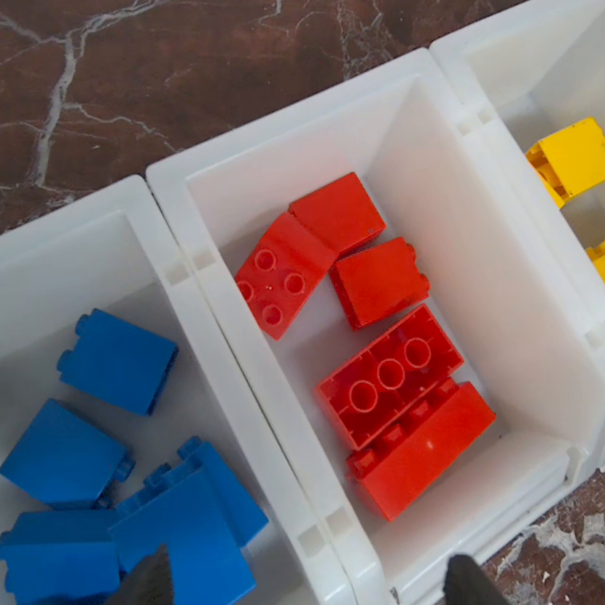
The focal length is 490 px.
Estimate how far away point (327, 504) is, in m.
0.151
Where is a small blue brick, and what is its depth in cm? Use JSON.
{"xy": [181, 520], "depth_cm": 15.6}
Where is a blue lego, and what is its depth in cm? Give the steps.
Position in the image: (117, 365)
Edge pixels: (76, 344), (165, 383)
Span in the image = √((165 − 76)² + (383 − 344)²) = 97 px
True span ≈ 4.0 cm
Depth = focal length × true span / span in the image = 490 × 4.0 / 97 = 20.2 cm
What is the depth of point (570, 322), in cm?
18.0
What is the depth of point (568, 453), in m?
0.206
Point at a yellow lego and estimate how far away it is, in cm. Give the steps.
Position in the image: (574, 162)
Edge pixels: (557, 132), (590, 187)
Span in the image = √((590 − 557)² + (187 − 132)²) = 64 px
True span ≈ 3.1 cm
Depth = focal length × true span / span in the image = 490 × 3.1 / 64 = 23.7 cm
